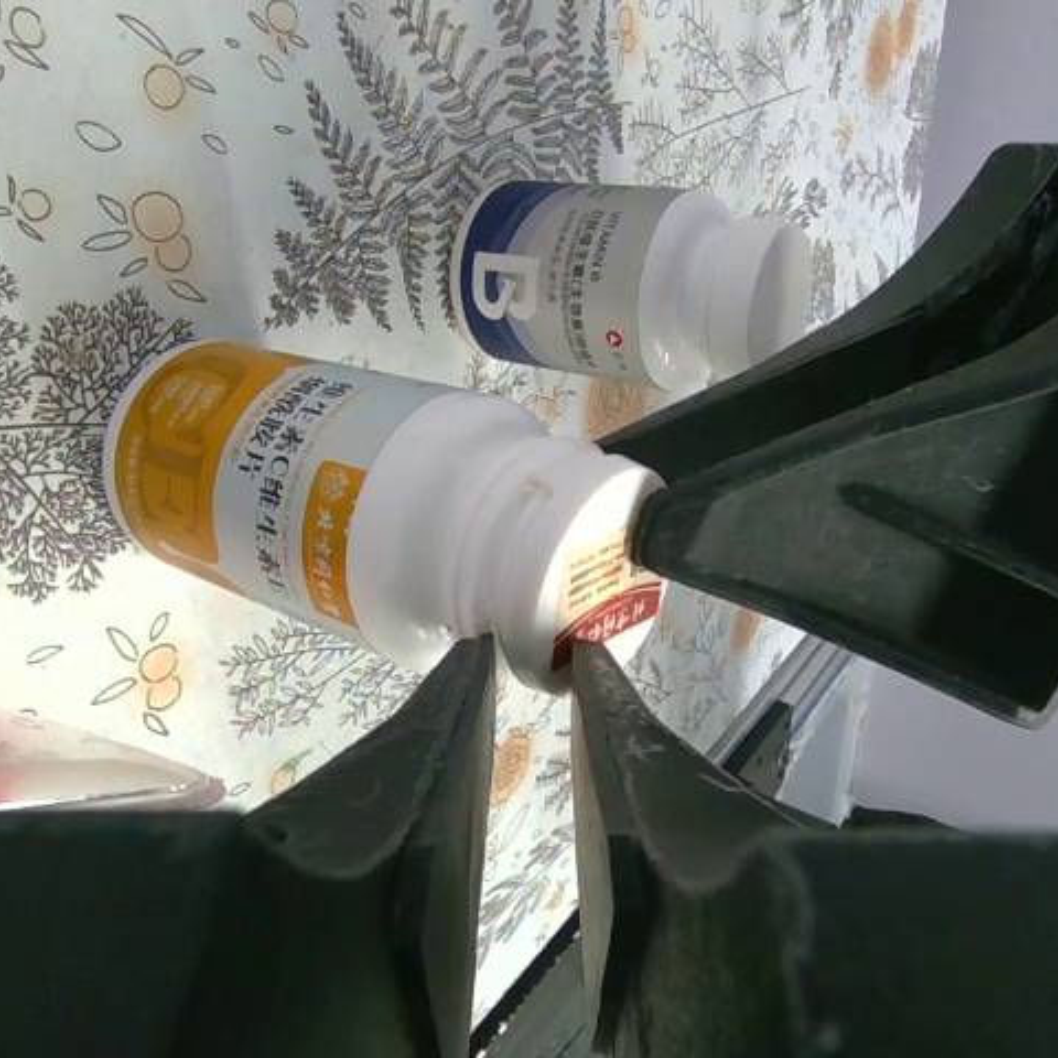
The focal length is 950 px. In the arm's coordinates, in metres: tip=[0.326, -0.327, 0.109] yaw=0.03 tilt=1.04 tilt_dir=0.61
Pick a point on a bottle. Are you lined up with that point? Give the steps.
Bottle: pixel (362, 494)
Spot straight below the gripper: (526, 658)
Gap right in the picture ≈ -0.006 m
Gap up in the picture ≈ 0.023 m
Picture right, in the arm's axes = (cos(yaw), sin(yaw)) = (cos(0.03), sin(0.03)) = (1.000, 0.030)
Picture up, in the arm's axes = (-sin(yaw), cos(yaw)) = (-0.030, 1.000)
Move = gap right × picture right + gap up × picture up = -0.006 × (1.000, 0.030) + 0.023 × (-0.030, 1.000) = (-0.007, 0.023) m
Target = tip + move = (0.326, -0.327) + (-0.007, 0.023) = (0.319, -0.304) m
Length of the move = √((-0.007)² + 0.023²) = 0.024 m
Lined up (within 0.02 m)? 0.024 ≥ 0.02, so no
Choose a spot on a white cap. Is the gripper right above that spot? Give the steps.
White cap: pixel (759, 276)
Spot straight below the gripper: (526, 658)
Gap right in the picture ≈ 0.106 m
Gap up in the picture ≈ 0.048 m
Picture right, in the arm's axes = (cos(yaw), sin(yaw)) = (cos(0.03), sin(0.03)) = (1.000, 0.030)
Picture up, in the arm's axes = (-sin(yaw), cos(yaw)) = (-0.030, 1.000)
Move = gap right × picture right + gap up × picture up = 0.106 × (1.000, 0.030) + 0.048 × (-0.030, 1.000) = (0.105, 0.051) m
Target = tip + move = (0.326, -0.327) + (0.105, 0.051) = (0.431, -0.276) m
Length of the move = √(0.105² + 0.051²) = 0.117 m
Lined up (within 0.02 m)? 0.117 ≥ 0.02, so no
